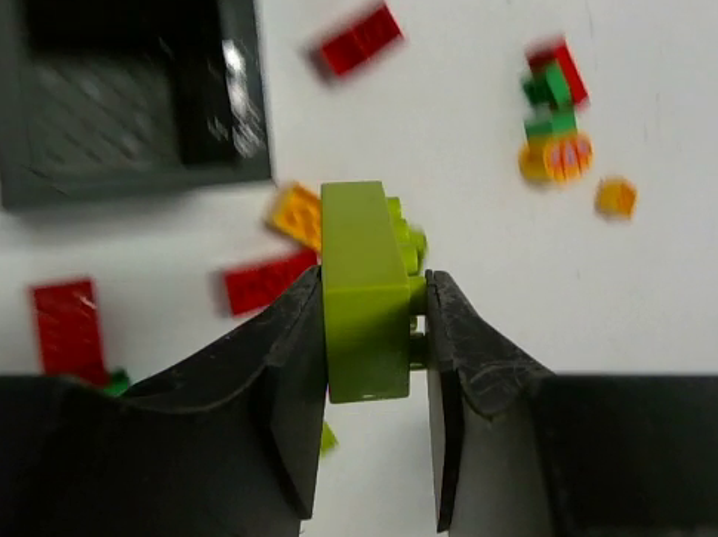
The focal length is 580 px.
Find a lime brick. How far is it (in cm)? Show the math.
Position in the image: (364, 299)
Edges: (323, 292), (422, 292)
Size in the image = 422 - 323 = 99 px
True size ≈ 2.2 cm
Distance from the camera = focal length * true size / size in the image = 580 * 2.2 / 99 = 12.9 cm
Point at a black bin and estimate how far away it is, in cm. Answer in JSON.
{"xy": [12, 93], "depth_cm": 20.7}
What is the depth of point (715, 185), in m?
0.695
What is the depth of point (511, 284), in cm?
52.0
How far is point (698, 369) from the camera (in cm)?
68.8
